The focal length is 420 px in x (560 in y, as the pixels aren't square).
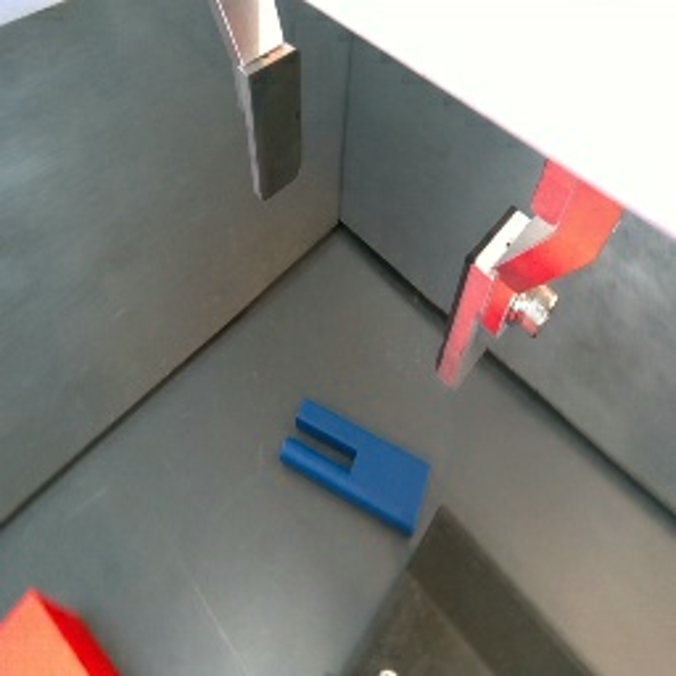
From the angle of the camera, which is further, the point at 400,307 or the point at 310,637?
the point at 400,307

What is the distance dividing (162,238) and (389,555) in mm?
245

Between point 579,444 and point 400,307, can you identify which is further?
point 400,307

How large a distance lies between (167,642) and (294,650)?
78mm

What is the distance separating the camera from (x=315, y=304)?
37.4 centimetres

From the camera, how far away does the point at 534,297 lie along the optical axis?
4.52 inches

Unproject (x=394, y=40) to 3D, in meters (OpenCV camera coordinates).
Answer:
(0.012, -0.043, 0.079)

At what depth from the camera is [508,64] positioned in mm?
67

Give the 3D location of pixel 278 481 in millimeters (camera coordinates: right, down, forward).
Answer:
(-37, 76, 298)

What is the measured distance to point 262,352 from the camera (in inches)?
13.80

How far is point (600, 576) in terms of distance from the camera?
0.878ft

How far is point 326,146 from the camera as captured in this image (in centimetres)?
39.9

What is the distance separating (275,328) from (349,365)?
0.070 m

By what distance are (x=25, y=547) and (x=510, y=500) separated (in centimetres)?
33.5

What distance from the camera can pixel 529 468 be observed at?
0.302 meters

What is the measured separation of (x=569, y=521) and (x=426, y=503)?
3.87 inches

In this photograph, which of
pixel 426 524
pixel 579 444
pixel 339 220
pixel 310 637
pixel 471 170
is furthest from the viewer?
pixel 339 220

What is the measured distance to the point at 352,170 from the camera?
0.405 m

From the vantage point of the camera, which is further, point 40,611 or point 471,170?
point 471,170

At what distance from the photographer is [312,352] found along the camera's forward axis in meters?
0.350

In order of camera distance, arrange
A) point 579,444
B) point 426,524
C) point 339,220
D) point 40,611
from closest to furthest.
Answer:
point 40,611 → point 426,524 → point 579,444 → point 339,220

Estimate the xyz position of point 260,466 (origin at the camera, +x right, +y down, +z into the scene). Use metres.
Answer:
(-0.052, 0.069, 0.304)

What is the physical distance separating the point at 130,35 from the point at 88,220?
0.111 m
